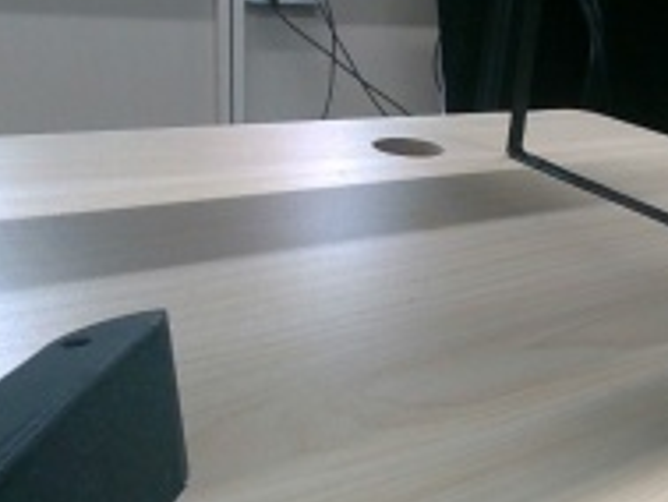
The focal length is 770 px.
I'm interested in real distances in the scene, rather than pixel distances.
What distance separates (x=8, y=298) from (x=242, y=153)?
0.27m

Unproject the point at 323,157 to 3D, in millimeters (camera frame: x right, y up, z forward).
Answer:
(-5, 70, 592)

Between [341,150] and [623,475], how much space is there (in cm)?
41.9

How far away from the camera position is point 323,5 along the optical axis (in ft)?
5.75

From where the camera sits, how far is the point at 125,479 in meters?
0.09

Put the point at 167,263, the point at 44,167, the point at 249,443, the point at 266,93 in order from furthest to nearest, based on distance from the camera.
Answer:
the point at 266,93 → the point at 44,167 → the point at 167,263 → the point at 249,443

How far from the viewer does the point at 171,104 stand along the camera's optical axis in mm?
1695

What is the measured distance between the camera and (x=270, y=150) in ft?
1.98

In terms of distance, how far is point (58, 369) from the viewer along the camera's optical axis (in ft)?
0.27

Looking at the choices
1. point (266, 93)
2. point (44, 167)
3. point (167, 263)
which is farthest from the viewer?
point (266, 93)

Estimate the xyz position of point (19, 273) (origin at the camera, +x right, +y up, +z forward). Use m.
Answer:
(-0.136, -0.011, 0.370)

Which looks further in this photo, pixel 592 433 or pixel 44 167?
pixel 44 167

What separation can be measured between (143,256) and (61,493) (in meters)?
0.33

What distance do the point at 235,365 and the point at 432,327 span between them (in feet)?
0.29

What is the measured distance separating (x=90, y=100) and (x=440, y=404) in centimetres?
148.0

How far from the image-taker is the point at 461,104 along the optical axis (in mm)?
1757

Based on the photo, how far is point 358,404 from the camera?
277mm

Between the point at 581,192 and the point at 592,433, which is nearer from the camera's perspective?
the point at 592,433

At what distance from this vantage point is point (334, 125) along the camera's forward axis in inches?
27.40

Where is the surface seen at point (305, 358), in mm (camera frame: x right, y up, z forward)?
(-10, -43, 307)

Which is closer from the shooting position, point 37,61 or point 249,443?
point 249,443

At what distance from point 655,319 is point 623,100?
4.021 feet

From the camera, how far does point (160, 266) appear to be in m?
0.39
